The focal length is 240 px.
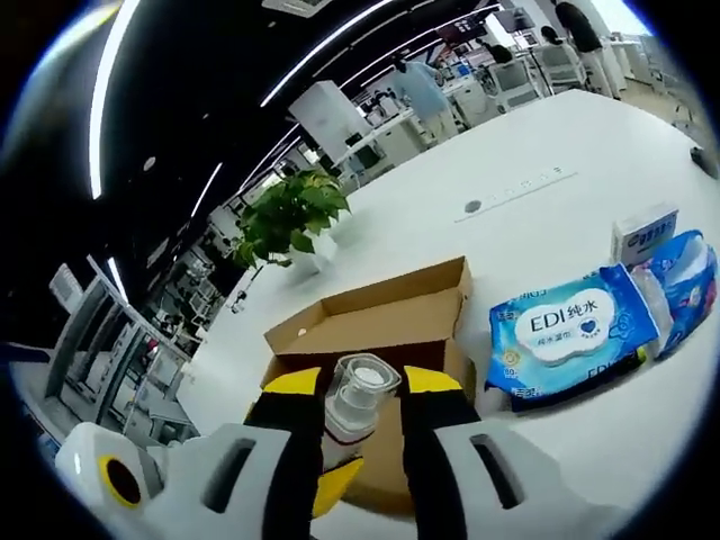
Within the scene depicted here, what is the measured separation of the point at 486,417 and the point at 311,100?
231.52 inches

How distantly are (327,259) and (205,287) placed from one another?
17.460 ft

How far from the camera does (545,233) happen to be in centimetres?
27.4

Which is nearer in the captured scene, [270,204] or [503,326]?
[503,326]

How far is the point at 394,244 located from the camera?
1.773 feet

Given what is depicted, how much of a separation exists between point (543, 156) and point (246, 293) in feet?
4.548

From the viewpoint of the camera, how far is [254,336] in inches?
27.62

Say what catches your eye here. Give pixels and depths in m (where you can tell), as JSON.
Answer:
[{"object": "blue EDI wipes pack", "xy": [574, 332]}, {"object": "blue bag", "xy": [689, 270]}, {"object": "white table", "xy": [529, 214], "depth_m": 0.318}, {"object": "small white carton", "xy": [644, 233]}, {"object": "shoe box", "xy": [388, 321], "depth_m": 0.301}, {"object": "potted plant", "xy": [287, 216], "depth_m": 0.586}]

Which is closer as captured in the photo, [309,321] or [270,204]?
[309,321]

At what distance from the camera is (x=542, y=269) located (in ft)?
0.805

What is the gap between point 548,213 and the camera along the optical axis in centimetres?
29.0

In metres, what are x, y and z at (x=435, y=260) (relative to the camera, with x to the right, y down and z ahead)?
(0.132, -0.010, 0.407)

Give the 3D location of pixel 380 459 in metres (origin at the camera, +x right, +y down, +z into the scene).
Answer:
(0.022, 0.225, 0.207)

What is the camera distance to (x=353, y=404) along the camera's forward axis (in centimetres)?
9.7

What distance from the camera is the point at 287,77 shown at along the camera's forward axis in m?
2.910

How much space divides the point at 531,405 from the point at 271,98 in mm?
4884

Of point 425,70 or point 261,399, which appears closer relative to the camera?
point 261,399

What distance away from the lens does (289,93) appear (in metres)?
4.045
